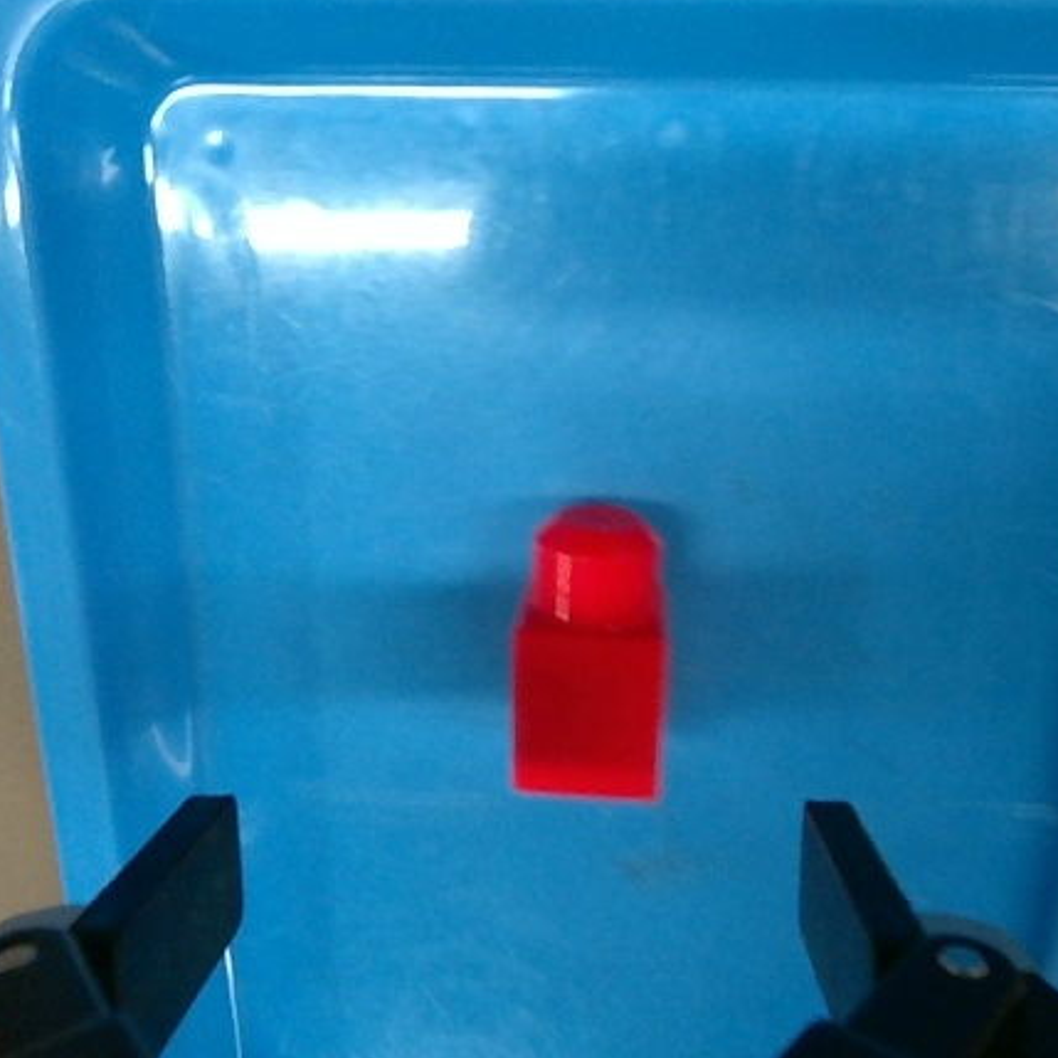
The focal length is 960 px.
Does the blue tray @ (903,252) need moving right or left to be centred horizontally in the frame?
left
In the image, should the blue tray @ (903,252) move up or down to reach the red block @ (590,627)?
down
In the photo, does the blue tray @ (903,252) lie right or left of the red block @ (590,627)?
right
